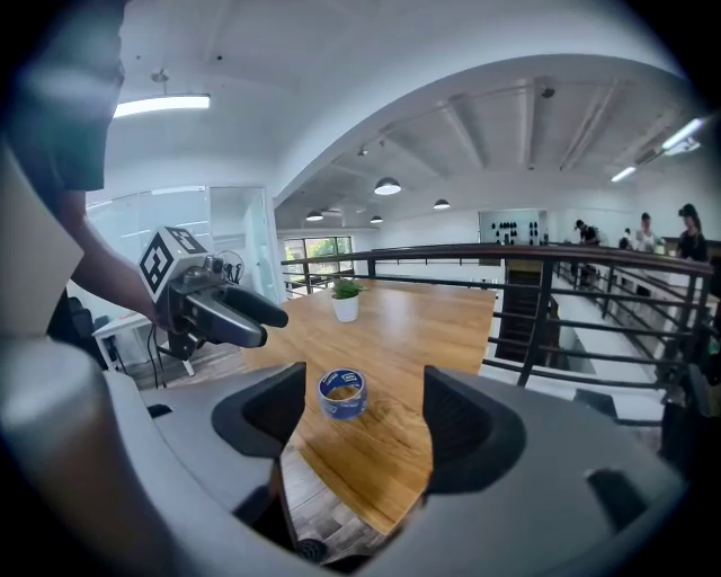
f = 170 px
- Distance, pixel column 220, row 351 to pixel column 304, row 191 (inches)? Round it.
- 208 in
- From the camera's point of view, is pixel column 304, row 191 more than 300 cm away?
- Yes
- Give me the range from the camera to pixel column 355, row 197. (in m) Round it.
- 5.99 m
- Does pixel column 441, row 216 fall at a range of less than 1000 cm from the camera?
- Yes
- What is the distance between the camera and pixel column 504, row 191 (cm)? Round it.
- 423 cm
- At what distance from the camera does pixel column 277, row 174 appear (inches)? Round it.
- 98 in
